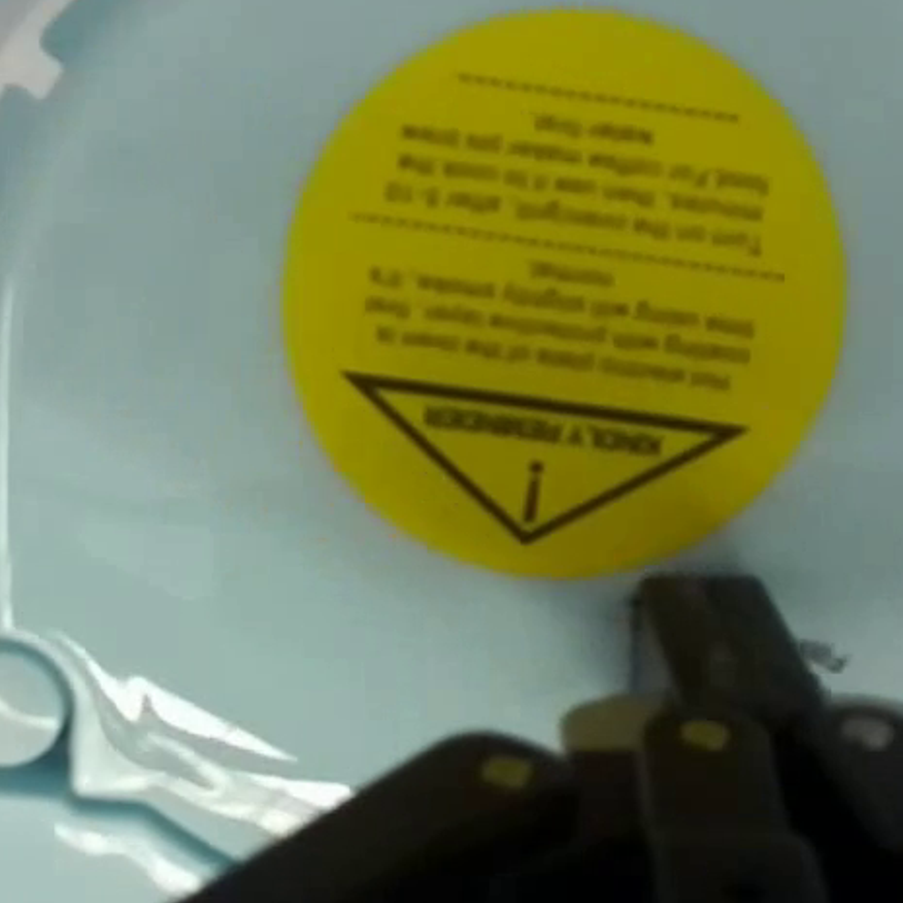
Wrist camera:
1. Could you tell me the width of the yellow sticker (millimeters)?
around 65 mm
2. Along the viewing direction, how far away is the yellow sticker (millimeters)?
around 164 mm
